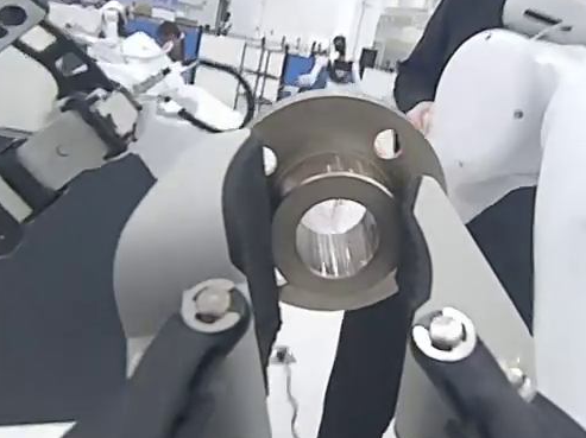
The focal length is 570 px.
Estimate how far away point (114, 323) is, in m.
1.22
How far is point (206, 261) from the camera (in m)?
0.10
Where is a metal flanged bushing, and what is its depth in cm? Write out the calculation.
Position in the image: (351, 158)
Endpoints: (338, 95), (372, 302)
Apparent span = sqrt((372 - 338)^2 + (302 - 95)^2) = 210 px
True span ≈ 5.0 cm
Depth = focal length * true span / apparent span = 570 * 5.0 / 210 = 13.6 cm
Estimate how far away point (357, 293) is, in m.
0.14
